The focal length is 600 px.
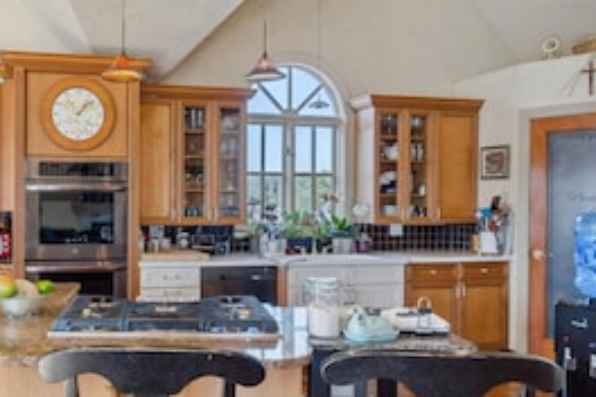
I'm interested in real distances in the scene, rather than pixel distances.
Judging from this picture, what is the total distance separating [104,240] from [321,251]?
217 cm

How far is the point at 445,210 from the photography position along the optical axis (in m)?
6.28

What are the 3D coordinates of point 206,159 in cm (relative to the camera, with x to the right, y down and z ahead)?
(-85, -35, 528)

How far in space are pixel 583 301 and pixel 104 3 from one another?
3372 mm

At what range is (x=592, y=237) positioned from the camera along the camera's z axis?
139 inches

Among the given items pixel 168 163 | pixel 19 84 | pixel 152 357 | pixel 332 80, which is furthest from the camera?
pixel 332 80

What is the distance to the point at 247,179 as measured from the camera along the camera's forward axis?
5.83 meters

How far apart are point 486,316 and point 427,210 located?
3.55 ft

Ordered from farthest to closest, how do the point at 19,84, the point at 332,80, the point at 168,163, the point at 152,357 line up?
the point at 332,80 → the point at 168,163 → the point at 19,84 → the point at 152,357

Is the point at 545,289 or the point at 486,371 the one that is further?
the point at 545,289

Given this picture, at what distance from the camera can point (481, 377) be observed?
59.1 inches

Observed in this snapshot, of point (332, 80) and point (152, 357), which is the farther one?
point (332, 80)

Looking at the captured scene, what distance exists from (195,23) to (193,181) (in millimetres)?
1436

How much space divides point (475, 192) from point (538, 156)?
2.13 feet

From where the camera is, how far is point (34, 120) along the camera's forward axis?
4.39 metres

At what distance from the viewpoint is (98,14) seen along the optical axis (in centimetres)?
415

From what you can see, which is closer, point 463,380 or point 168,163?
point 463,380

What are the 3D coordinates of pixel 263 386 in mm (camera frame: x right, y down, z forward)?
(-135, 619, 2001)

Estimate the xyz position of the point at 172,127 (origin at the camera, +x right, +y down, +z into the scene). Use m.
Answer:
(-1.13, -0.62, 5.17)

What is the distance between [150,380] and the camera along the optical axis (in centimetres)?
137

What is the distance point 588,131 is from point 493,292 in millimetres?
1575

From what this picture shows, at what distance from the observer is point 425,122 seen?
20.4 feet

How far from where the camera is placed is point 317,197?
20.3ft
